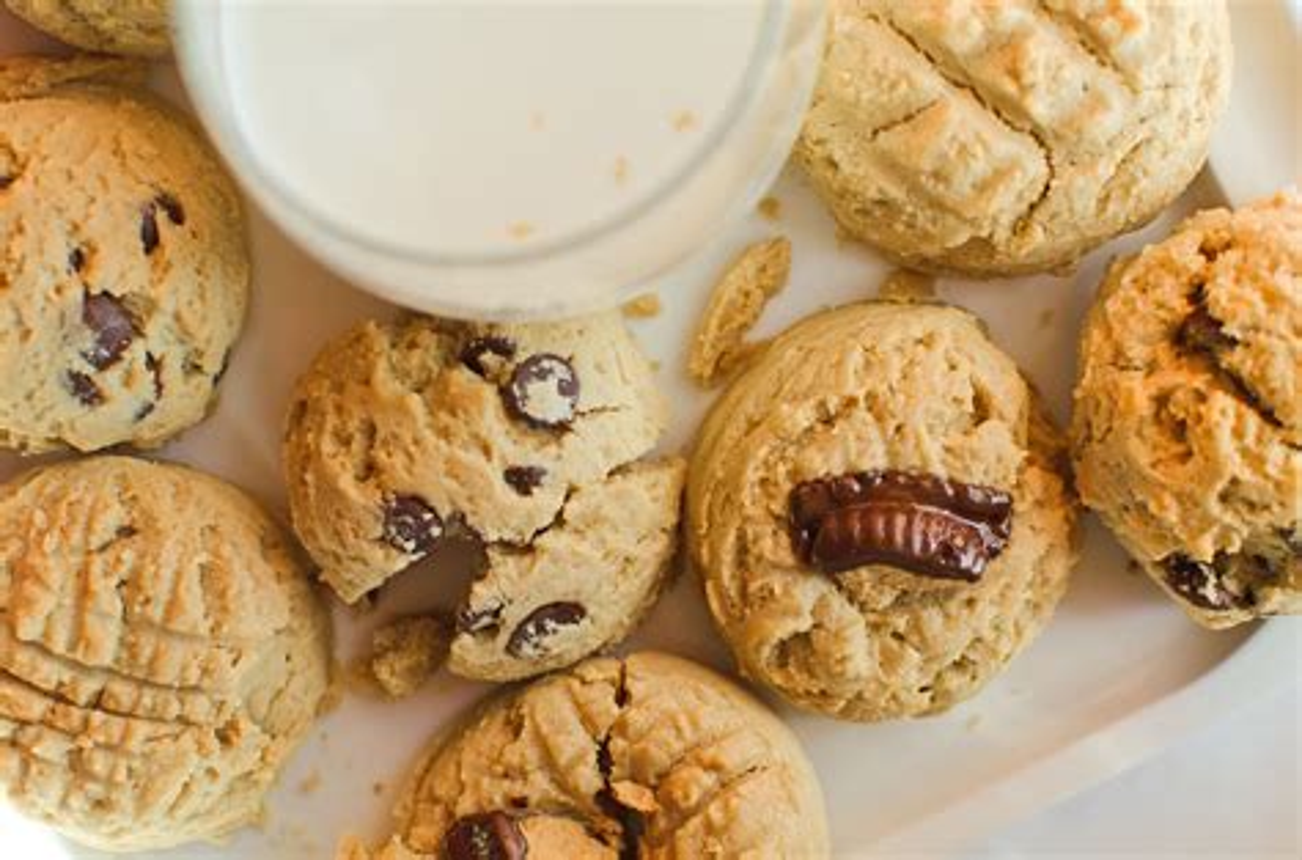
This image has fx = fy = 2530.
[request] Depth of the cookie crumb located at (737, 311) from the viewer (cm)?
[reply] It's about 33.9 centimetres away.
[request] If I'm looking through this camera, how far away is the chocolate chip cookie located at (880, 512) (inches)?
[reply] About 12.3 inches from the camera.
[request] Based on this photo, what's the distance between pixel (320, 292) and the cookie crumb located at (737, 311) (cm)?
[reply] approx 5.7 centimetres
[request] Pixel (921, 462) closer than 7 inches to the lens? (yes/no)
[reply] No
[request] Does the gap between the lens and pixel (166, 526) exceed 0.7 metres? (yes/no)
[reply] No
